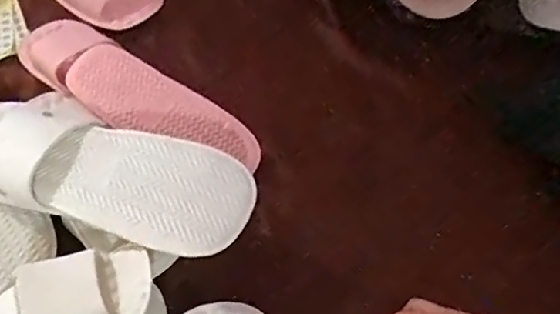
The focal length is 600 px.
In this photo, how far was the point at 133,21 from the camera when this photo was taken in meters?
0.802

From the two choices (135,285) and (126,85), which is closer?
(135,285)

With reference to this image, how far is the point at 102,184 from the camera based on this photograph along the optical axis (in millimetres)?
565

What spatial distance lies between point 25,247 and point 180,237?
0.565 ft

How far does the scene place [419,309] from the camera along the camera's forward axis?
1.935 feet

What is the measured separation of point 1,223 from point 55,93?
7.71 inches

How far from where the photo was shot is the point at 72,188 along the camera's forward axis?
1.844ft

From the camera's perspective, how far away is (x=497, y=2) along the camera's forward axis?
2.558ft

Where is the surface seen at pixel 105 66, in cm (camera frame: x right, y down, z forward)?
(-20.0, -10.2, 68.1)

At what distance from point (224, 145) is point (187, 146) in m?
0.106

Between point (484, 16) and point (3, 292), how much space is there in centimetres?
65.6

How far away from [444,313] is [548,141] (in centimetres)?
40.4

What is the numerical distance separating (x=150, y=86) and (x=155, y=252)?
0.705ft

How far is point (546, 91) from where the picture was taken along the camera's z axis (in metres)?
0.830

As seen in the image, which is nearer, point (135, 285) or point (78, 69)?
point (135, 285)

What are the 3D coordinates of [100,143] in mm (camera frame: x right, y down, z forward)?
(-179, -13, 587)

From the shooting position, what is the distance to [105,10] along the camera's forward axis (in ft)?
2.568

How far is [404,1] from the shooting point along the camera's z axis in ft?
2.596

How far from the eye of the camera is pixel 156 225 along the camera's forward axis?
557 millimetres

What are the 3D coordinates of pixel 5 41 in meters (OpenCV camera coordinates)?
(-0.360, -0.151, 0.777)
